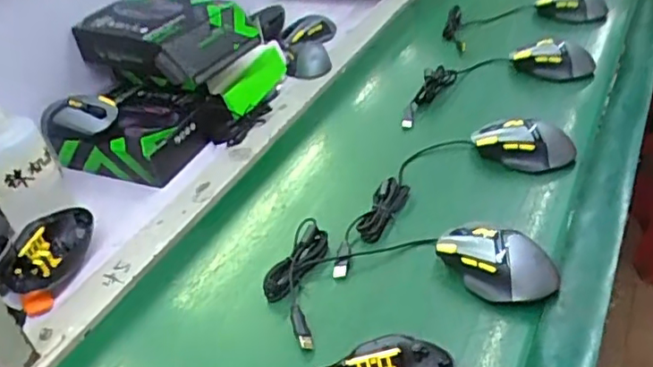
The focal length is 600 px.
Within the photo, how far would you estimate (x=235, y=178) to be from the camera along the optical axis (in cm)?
78.2

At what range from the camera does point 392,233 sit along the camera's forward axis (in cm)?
64.7

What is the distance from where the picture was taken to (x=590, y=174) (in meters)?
0.680

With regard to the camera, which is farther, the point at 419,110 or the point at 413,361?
the point at 419,110

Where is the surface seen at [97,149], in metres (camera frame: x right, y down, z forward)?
(-0.287, -0.043, 0.750)

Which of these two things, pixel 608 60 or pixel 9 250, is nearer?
pixel 9 250

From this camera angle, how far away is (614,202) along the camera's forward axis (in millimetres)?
630

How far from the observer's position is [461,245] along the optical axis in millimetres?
577

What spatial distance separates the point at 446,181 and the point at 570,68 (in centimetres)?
29.4

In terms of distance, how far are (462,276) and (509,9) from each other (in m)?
0.640

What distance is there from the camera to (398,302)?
615 millimetres

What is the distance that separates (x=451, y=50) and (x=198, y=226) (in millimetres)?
505

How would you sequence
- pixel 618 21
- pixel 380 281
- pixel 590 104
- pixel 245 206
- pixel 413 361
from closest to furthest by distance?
pixel 413 361, pixel 380 281, pixel 245 206, pixel 590 104, pixel 618 21

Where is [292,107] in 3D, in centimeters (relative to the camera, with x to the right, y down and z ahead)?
(-5.0, -11.3, 89.7)

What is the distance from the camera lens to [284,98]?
91.5 centimetres

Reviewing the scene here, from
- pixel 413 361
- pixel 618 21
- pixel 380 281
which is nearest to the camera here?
pixel 413 361

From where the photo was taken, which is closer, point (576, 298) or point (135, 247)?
point (576, 298)

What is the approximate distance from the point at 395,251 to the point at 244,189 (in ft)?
0.719

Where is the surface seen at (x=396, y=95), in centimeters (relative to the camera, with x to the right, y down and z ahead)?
(12.8, -16.0, 108.7)

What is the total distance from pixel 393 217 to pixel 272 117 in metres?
0.281

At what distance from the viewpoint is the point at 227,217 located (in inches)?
27.62

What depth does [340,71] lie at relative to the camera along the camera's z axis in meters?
0.989

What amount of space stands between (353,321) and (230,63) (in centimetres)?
43.0
